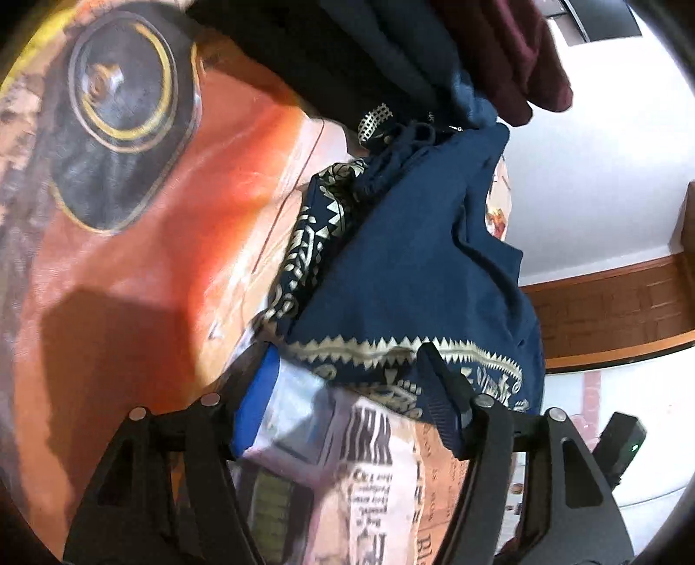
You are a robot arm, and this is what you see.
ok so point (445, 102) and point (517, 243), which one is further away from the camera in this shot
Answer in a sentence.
My answer is point (517, 243).
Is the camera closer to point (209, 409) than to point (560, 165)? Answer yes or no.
Yes
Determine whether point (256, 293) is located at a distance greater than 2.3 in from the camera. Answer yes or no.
Yes
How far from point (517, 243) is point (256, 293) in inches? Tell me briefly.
Around 83.4 in, point to point.
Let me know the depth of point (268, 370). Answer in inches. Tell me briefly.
Maybe 3.8 in.
